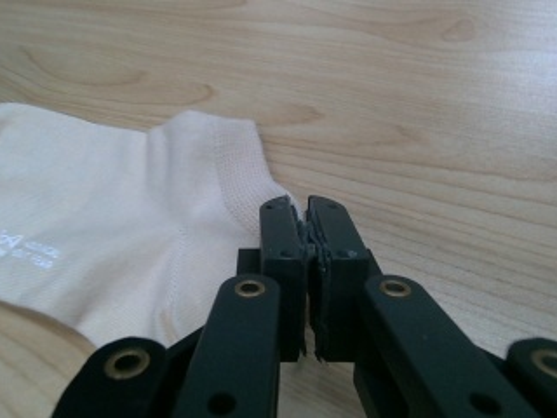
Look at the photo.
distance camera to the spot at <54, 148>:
16.0 cm
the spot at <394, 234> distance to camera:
11.7 cm
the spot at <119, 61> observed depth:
19.1 cm
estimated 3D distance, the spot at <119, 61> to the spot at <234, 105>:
7.8 cm
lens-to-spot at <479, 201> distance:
11.7 cm
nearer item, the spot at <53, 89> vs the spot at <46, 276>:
The spot at <46, 276>
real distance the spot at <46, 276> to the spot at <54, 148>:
7.3 cm
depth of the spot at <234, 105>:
15.9 cm
